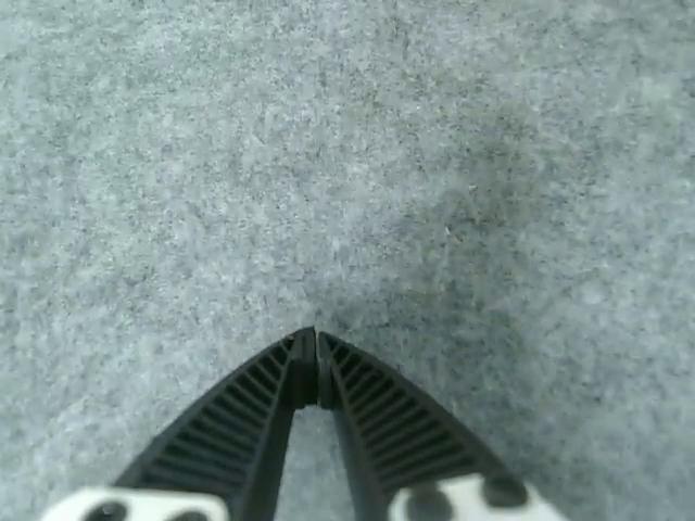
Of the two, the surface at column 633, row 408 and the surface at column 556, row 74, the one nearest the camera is the surface at column 633, row 408.
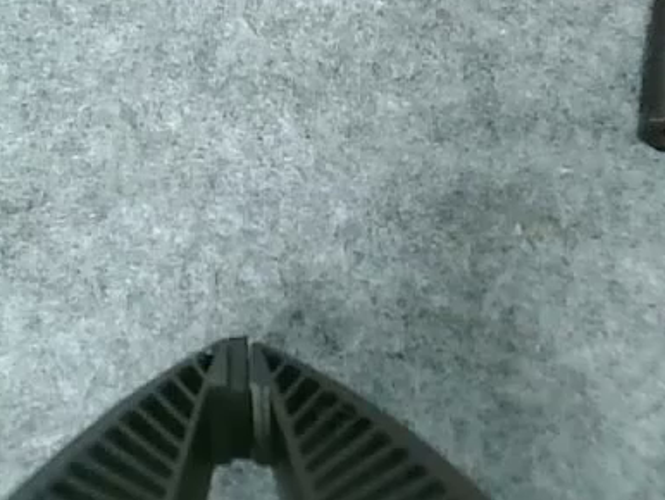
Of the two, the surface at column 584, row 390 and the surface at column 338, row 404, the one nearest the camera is the surface at column 338, row 404.
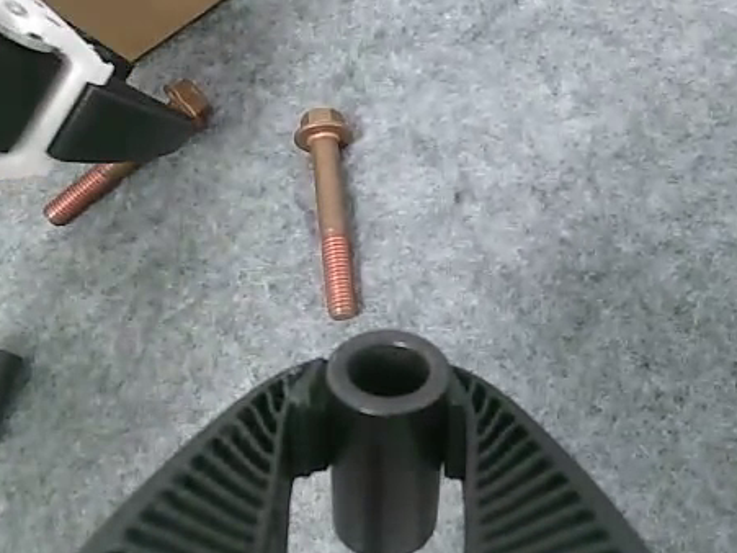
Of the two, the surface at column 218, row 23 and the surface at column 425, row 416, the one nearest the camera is the surface at column 425, row 416.
